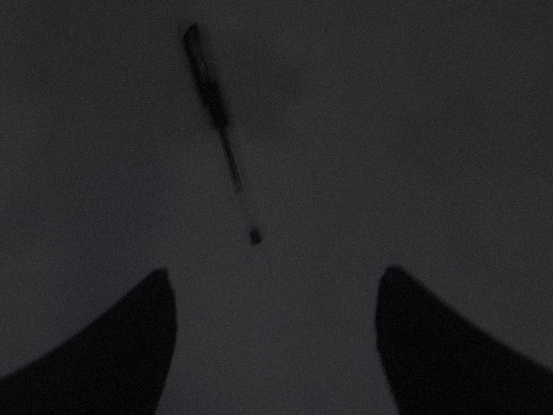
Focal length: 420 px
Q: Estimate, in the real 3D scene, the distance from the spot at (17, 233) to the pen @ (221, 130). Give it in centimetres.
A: Taking depth into account, the spot at (17, 233) and the pen @ (221, 130) are 14.5 cm apart.
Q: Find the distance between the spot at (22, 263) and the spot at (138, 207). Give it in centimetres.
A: distance from the spot at (22, 263) to the spot at (138, 207) is roughly 7.9 cm
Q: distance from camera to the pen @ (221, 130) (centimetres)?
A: The range from the camera to the pen @ (221, 130) is 28.5 cm.
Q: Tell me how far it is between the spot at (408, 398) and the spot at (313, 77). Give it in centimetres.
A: The spot at (313, 77) lies at a distance from the spot at (408, 398) of about 23.8 cm.
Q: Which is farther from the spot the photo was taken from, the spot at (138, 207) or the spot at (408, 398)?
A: Seen from the camera, of the spot at (138, 207) and the spot at (408, 398) the further one is the spot at (138, 207).
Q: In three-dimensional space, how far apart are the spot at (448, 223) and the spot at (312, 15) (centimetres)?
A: Straight-line distance, the spot at (448, 223) to the spot at (312, 15): 18.1 cm.
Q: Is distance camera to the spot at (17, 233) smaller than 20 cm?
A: No.
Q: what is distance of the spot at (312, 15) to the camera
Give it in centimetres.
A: From the viewpoint of this photo, the spot at (312, 15) is 29.6 cm away.
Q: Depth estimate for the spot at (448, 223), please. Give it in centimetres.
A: The spot at (448, 223) lies at roughly 31.8 cm from the camera.
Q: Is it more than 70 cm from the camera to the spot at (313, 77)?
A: No.
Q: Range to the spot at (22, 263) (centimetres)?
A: The depth of the spot at (22, 263) is 27.3 cm.
